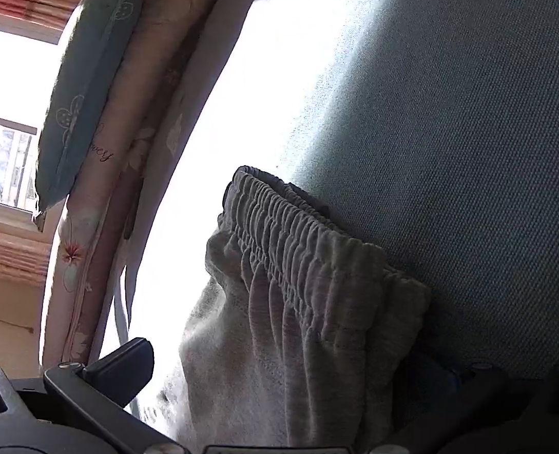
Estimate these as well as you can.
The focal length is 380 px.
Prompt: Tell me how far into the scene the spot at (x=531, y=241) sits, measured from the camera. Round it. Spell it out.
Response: Ten centimetres

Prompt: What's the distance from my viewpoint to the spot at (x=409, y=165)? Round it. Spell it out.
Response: Sixteen centimetres

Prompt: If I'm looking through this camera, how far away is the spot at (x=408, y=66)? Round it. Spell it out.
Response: Seventeen centimetres

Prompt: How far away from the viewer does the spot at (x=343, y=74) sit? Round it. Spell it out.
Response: Twenty-two centimetres

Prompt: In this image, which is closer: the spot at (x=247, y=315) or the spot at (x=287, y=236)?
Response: The spot at (x=287, y=236)

